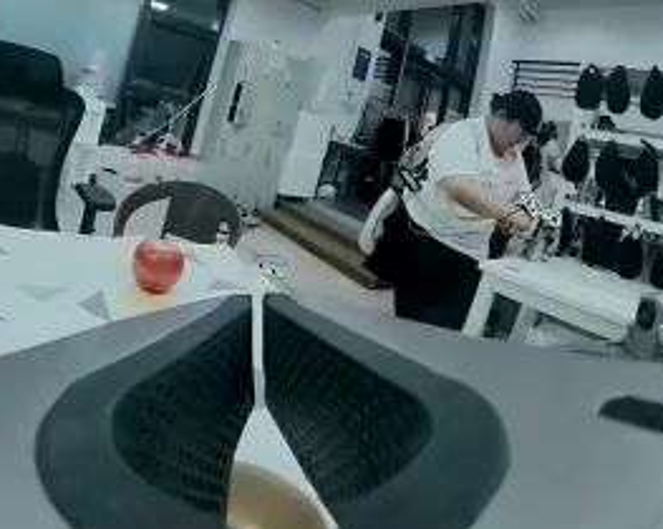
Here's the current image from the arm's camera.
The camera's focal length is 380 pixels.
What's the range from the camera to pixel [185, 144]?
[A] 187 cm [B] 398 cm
[B]
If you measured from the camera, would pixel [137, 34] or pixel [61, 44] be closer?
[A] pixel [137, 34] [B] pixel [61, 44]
[B]
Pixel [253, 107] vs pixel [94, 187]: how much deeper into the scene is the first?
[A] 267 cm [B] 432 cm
[A]
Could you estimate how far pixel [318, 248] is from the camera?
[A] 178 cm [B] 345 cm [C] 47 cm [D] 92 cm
[B]
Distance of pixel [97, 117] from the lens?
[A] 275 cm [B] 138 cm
[A]
